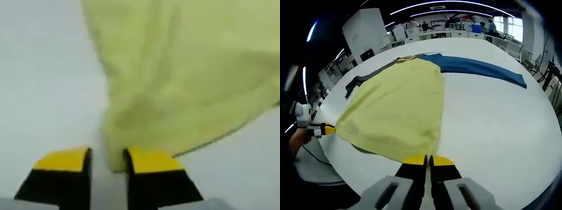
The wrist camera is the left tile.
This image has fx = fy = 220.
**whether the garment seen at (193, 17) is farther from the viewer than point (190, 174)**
Yes

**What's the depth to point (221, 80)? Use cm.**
About 17.4 cm

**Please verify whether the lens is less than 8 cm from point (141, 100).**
No

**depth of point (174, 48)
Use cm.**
About 17.5 cm

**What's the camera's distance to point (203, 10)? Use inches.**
About 8.1 in

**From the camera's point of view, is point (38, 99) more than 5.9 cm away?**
Yes

